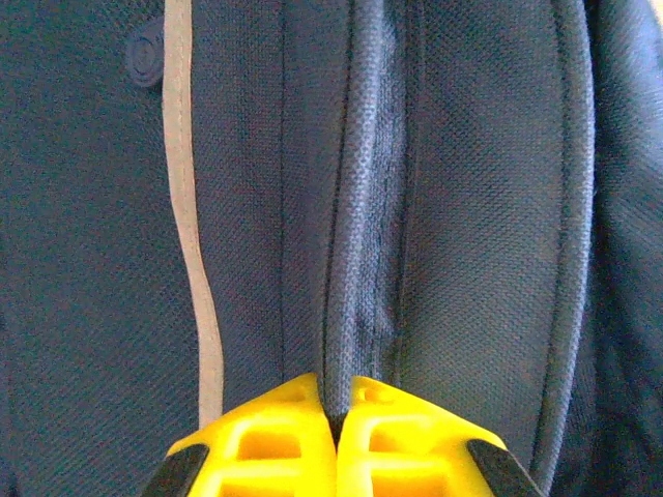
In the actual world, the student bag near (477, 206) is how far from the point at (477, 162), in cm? I get 0.9cm.
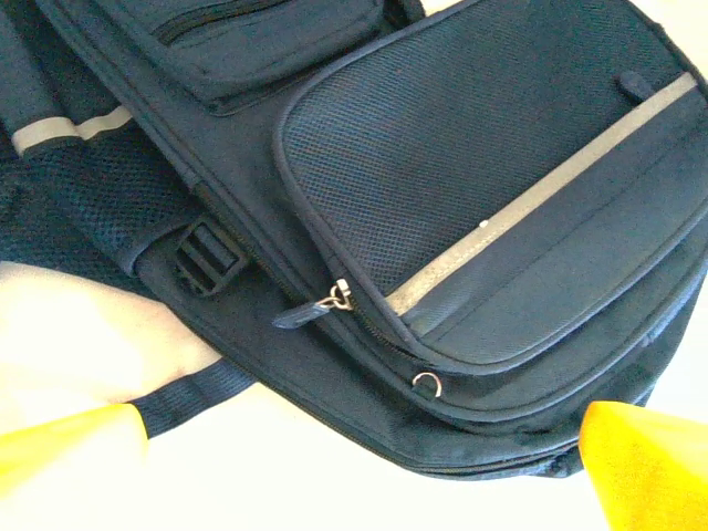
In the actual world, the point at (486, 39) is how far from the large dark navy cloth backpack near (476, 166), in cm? I get 7.6cm.
